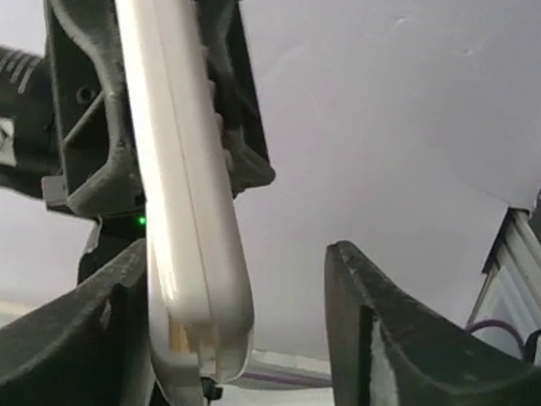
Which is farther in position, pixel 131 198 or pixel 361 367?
pixel 131 198

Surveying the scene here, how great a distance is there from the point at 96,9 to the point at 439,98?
1.837 feet

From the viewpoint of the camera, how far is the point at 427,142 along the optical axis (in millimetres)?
725

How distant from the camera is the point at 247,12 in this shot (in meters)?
0.663

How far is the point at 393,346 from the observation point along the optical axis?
8.4 centimetres

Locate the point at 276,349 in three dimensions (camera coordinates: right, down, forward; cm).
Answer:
(0.8, 19.8, 87.3)

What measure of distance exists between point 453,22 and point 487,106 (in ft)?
0.341

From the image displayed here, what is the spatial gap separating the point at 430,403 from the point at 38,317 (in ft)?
0.202

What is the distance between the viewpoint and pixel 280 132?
72.5cm

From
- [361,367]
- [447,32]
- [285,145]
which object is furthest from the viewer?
[285,145]

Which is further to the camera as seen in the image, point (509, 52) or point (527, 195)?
point (527, 195)

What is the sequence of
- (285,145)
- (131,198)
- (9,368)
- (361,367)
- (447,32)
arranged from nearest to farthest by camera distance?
(9,368)
(361,367)
(131,198)
(447,32)
(285,145)

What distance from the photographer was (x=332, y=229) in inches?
31.01

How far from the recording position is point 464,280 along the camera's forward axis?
31.99 inches

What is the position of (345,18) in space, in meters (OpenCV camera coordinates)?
(0.079, -0.195, 0.661)

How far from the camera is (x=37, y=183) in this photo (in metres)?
0.314

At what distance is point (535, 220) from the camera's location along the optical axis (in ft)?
2.346

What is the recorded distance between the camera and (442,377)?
6.7cm

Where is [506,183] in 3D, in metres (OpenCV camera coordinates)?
(0.278, -0.023, 0.745)

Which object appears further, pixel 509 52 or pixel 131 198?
pixel 509 52

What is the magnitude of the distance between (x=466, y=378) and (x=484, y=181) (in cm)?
71.7

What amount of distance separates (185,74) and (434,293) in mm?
745

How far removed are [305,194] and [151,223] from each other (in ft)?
2.127
